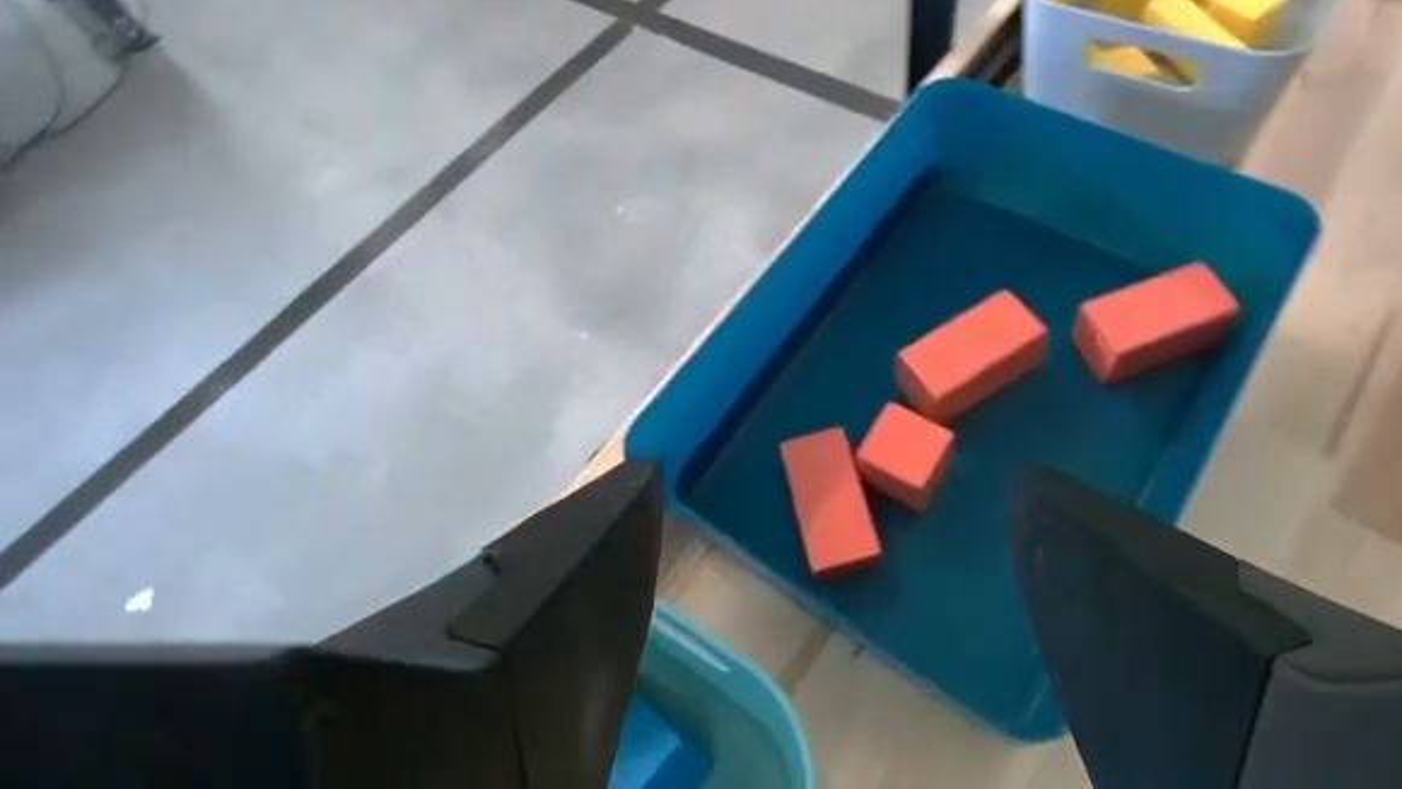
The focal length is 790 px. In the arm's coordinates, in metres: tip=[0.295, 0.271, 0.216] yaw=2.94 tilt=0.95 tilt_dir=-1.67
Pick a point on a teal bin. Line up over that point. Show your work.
Teal bin: at (705, 688)
Going straight down, the gripper lands at: (896, 744)
Offset right in the picture ~ -0.073 m
Offset up in the picture ~ 0.021 m
Picture right, in the arm's axes = (cos(yaw), sin(yaw)) = (cos(2.94), sin(2.94)) = (-0.980, 0.200)
Picture up, in the arm's axes = (-sin(yaw), cos(yaw)) = (-0.200, -0.980)
Move = offset right * picture right + offset up * picture up = -0.073 * (-0.980, 0.200) + 0.021 * (-0.200, -0.980) = (0.067, -0.035) m
Goal = tip + move = (0.295, 0.271) + (0.067, -0.035) = (0.362, 0.236) m
Length of the move = sqrt(0.067**2 + (-0.035)**2) = 0.076 m
Lined up before moving (within 0.02 m)? 0.076 >= 0.02, so no
